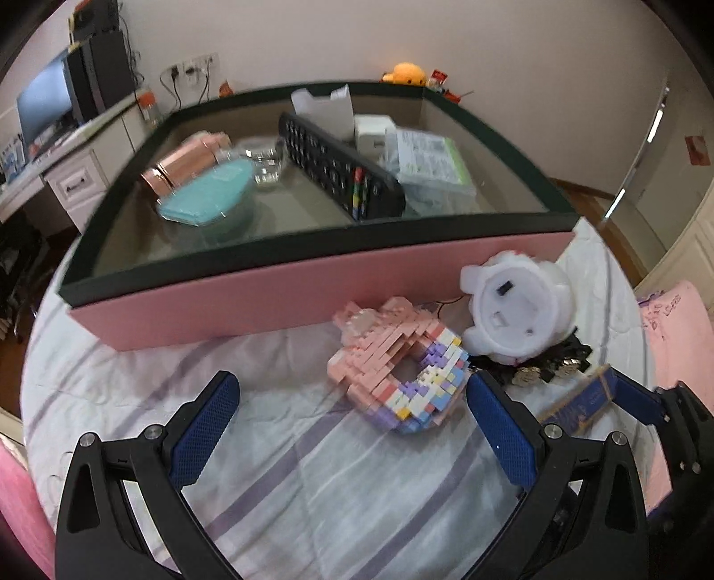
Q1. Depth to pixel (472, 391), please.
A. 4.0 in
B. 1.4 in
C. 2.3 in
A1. A.

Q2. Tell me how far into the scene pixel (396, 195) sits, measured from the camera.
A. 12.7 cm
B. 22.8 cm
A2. A.

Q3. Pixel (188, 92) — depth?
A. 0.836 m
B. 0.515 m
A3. A.

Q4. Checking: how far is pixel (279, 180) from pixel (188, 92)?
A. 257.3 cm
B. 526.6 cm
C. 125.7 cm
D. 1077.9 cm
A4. C.

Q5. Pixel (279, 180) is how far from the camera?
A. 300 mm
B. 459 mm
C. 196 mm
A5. C.

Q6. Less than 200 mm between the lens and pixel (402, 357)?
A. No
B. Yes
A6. B.

